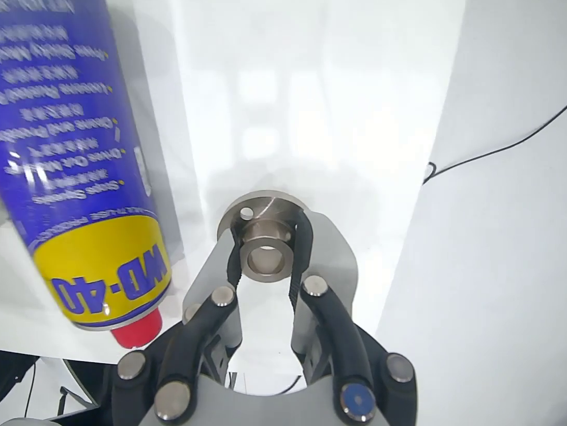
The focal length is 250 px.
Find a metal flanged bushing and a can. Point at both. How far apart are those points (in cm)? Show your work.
Metal flanged bushing: at (263, 218), depth ≈ 13.1 cm
Can: at (39, 84), depth ≈ 8.5 cm
Offset across the image ≈ 9.3 cm
Depth offset = 13.1 - 8.5 = 4.6 cm
Distance = √(offset across the image² + depth offset²) = √(9.3² + 4.6²) = 10.4 cm
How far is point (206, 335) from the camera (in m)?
0.07
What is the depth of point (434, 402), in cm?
115.3
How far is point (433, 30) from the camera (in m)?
0.12
